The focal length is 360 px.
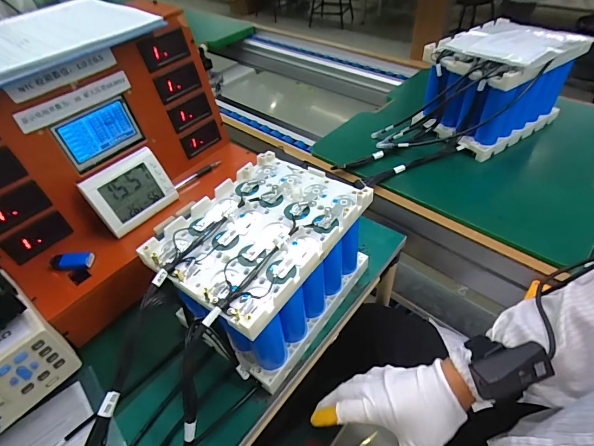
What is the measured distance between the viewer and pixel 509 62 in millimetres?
606

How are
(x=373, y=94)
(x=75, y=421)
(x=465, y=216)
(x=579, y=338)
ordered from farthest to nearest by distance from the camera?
(x=373, y=94), (x=465, y=216), (x=75, y=421), (x=579, y=338)

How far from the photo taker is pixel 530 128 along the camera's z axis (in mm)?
734

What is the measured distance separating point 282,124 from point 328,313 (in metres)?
1.169

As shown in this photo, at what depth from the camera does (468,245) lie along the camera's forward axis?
0.574m

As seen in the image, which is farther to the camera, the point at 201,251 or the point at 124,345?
the point at 124,345

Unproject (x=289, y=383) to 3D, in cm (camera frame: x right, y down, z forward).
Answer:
(-0.9, 20.4, 46.0)

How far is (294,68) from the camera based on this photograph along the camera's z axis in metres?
1.228

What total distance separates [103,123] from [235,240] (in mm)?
279

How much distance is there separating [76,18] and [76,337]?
442mm

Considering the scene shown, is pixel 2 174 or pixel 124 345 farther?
pixel 124 345

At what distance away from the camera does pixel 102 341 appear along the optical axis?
51.6 centimetres

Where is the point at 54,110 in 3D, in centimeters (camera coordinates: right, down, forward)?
(-31.3, -14.5, 46.7)

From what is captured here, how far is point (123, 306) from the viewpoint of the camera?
1.767ft

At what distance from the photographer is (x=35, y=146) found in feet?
1.534

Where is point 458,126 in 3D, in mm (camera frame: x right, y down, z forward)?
(317, -190, 712)

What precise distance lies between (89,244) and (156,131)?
0.654 ft

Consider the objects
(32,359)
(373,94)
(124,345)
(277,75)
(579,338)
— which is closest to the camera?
(579,338)

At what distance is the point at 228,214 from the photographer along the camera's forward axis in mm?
446

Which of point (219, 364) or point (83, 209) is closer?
point (219, 364)

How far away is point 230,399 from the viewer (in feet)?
1.449

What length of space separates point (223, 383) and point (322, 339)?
142mm

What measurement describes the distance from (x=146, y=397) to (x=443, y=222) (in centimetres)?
49.8
